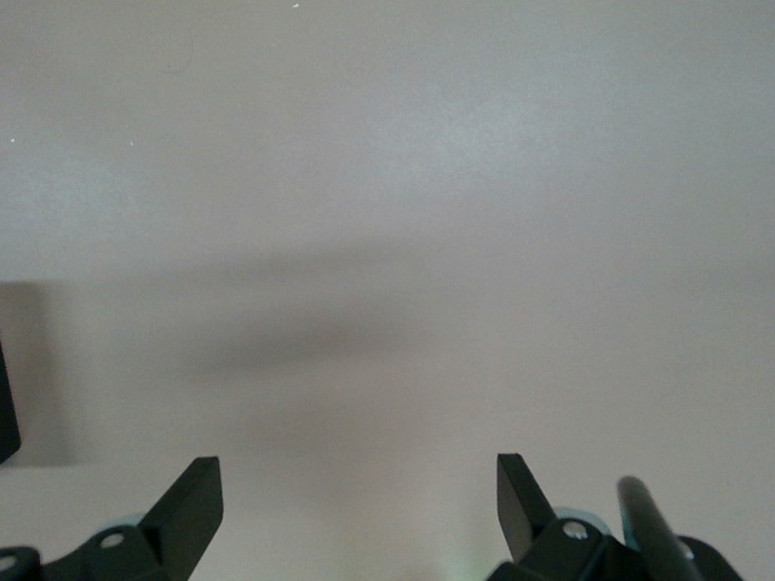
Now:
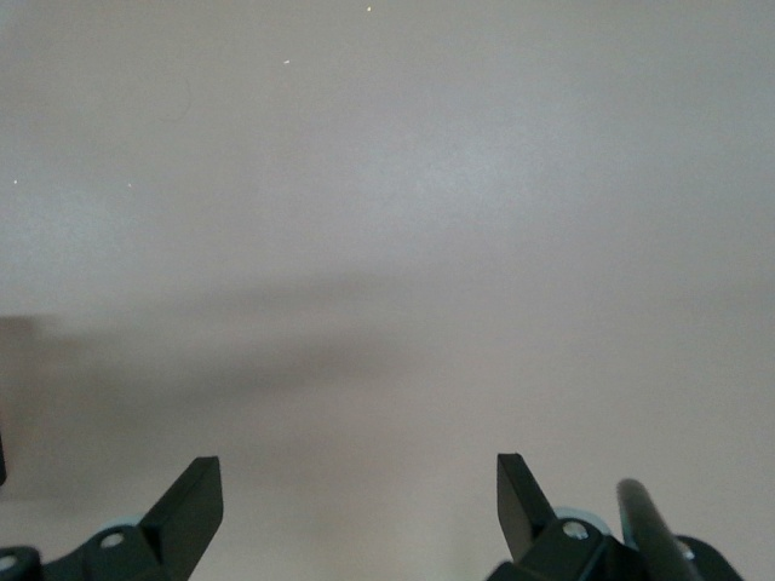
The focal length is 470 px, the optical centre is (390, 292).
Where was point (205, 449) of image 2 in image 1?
[214, 422]
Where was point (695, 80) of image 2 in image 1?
[752, 20]
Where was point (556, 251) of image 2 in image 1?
[586, 214]
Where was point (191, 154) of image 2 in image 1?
[196, 109]
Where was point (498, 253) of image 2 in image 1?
[523, 216]
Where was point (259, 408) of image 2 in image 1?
[271, 378]
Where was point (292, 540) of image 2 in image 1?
[305, 512]
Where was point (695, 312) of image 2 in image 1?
[736, 282]
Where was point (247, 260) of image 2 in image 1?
[256, 224]
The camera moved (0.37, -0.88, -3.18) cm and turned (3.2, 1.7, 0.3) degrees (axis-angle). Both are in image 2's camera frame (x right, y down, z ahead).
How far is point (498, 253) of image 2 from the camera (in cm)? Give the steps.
In image 1: (523, 216)
Lens distortion: small
With the camera's turn undone = (523, 216) rotated by (-3.2, -1.7, -0.3) degrees = (507, 243)
Parallax in y = 243 - 253 = -10 px
Pixels from centre = 243 - 292 = -49 px
Depth = (focal length × move down - pixels from centre × move ahead) / parallax = (470 × (-0.88) - (-49) × (-3.18)) / (-10) = (-413.6 - 155.82) / (-10) = -569.42 / (-10) = 56.9 cm
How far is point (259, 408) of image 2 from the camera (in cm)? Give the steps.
In image 1: (271, 378)
Lens distortion: small
With the camera's turn undone = (271, 378) rotated by (-3.2, -1.7, -0.3) degrees = (255, 407)
Parallax in x = 255 - 259 = -4 px, too small to triangulate
Depth by eye ≈ 60.3 cm
